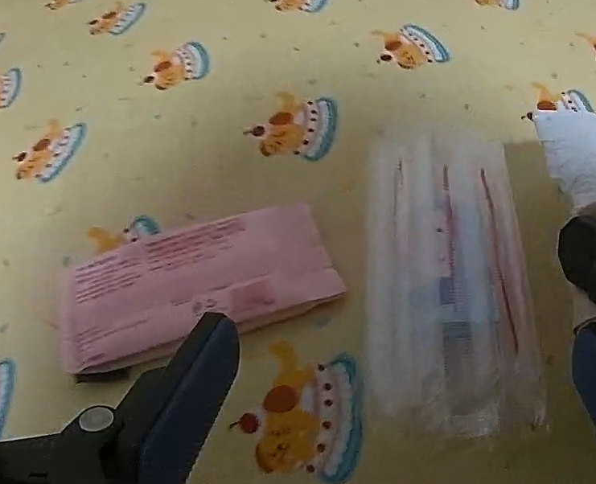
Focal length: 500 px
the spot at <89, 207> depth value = 184 mm
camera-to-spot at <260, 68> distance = 224 mm
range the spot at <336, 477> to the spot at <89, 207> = 133 mm
